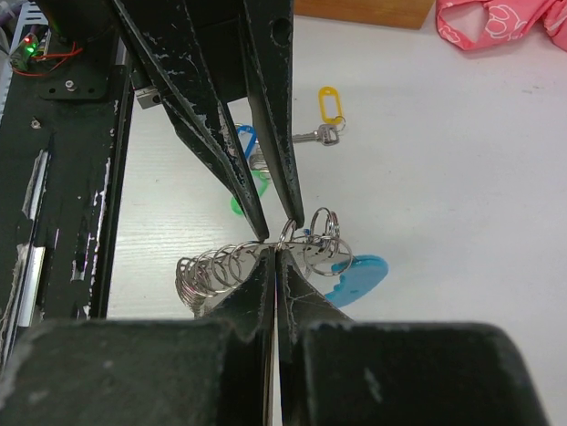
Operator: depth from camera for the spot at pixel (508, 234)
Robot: Looks like 346 mm.
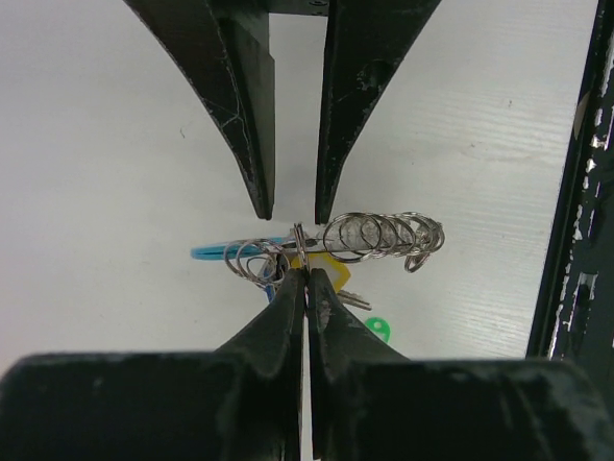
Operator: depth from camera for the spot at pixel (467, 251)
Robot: Looks like 304 mm.
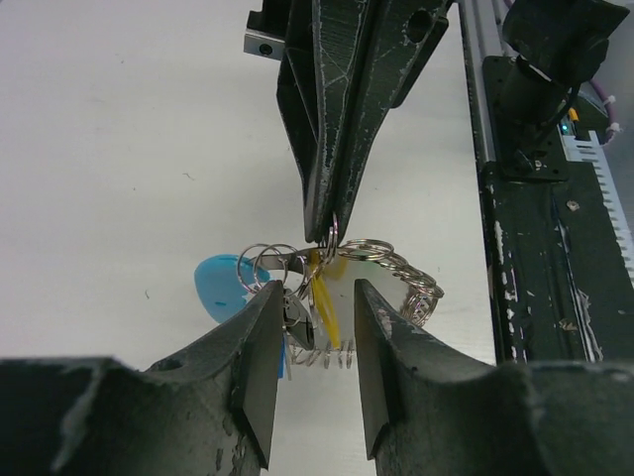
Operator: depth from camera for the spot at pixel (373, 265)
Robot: Looks like 162 mm.
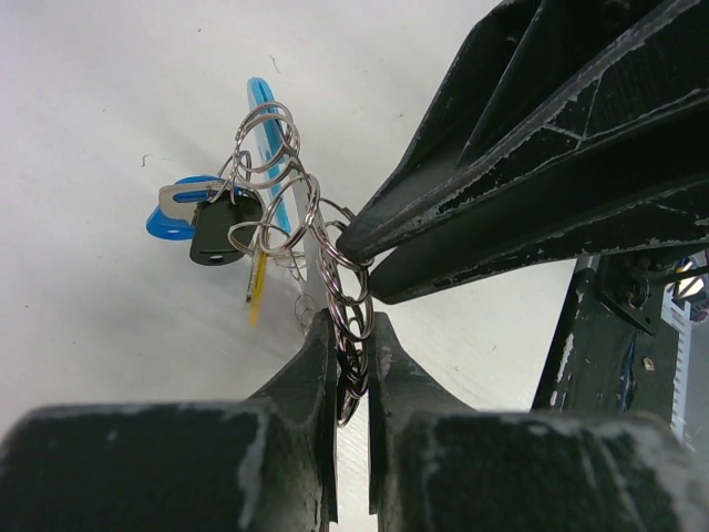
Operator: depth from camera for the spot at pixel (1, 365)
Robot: Looks like 197 mm.
